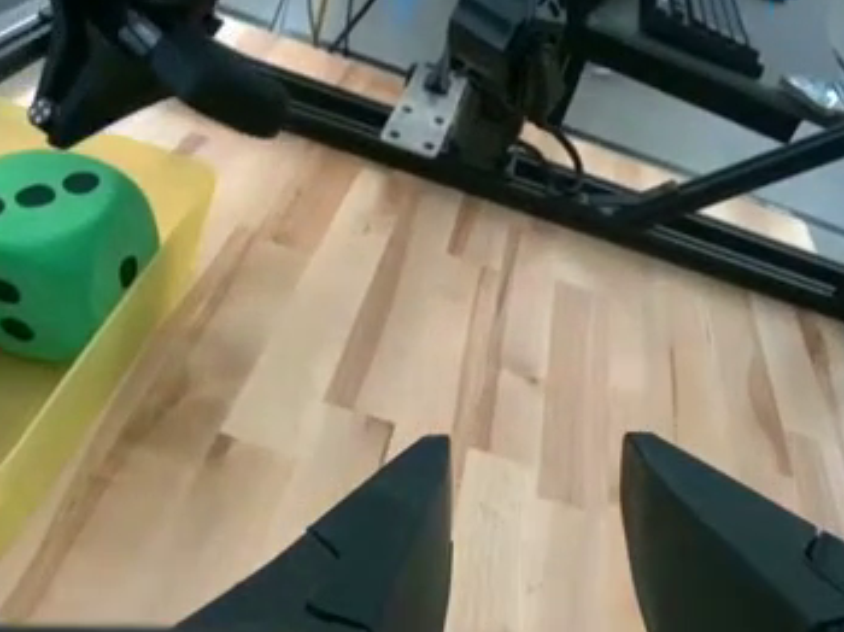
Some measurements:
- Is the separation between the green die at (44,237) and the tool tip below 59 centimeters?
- yes
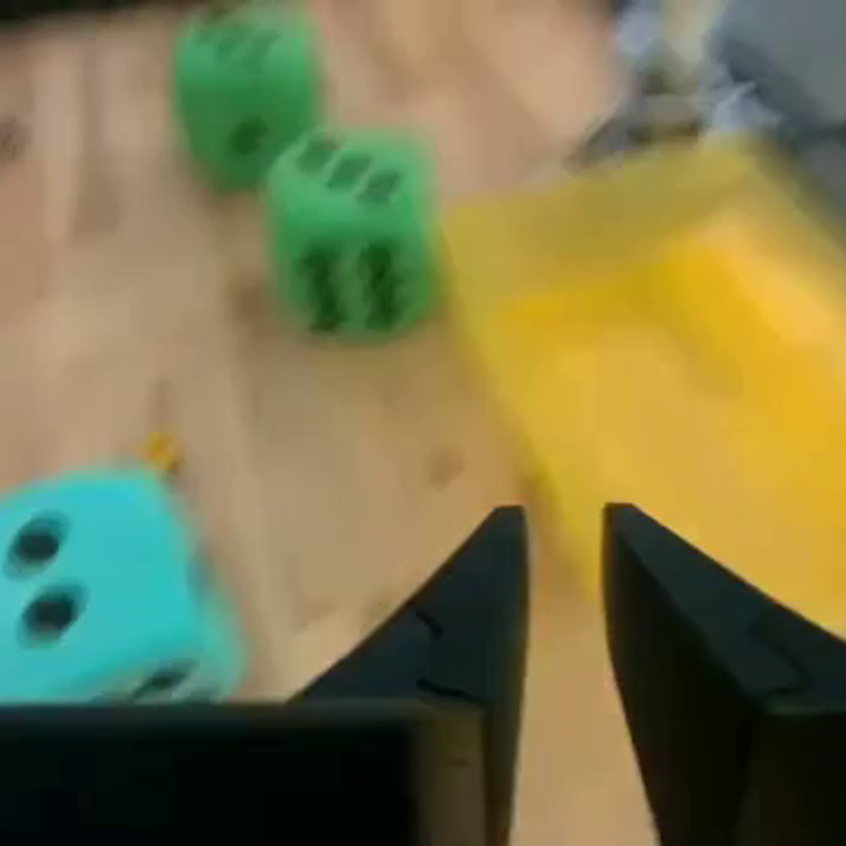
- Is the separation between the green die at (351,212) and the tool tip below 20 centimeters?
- no
